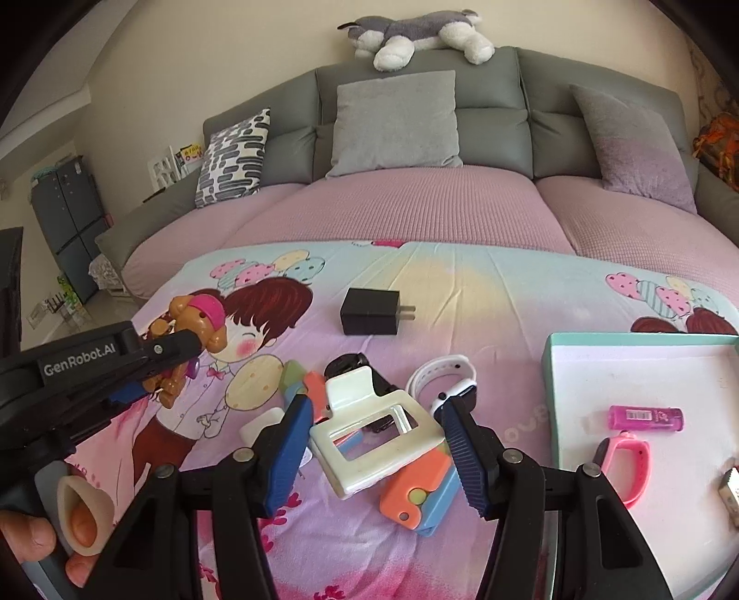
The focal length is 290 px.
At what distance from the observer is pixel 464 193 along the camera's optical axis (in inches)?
20.45

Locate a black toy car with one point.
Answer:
[346, 364]

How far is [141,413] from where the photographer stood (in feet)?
0.76

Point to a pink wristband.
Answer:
(632, 461)

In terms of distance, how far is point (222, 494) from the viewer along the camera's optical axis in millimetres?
57

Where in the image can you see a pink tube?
(646, 417)

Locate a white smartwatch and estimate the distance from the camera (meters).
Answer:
(441, 370), 0.219 meters

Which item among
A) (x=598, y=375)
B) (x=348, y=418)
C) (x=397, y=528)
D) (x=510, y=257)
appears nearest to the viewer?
(x=348, y=418)

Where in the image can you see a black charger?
(369, 311)

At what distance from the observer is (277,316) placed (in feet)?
1.01

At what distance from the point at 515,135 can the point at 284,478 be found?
1004mm

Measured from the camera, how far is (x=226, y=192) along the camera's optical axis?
3.010 ft

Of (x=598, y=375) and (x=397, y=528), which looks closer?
(x=397, y=528)

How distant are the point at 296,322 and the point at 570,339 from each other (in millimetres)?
263

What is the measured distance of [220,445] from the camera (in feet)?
0.67

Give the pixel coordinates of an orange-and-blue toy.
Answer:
(415, 494)

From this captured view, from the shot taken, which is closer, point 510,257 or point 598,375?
point 598,375

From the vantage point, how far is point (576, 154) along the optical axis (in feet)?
1.91

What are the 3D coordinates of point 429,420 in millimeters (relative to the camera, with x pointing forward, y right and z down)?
(118, 24, 41)

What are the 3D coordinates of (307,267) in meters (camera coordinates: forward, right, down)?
(0.380, -0.093, -0.081)

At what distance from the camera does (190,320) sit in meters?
0.15

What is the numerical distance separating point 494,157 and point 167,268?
108.6 cm

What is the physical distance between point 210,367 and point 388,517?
24.4 cm
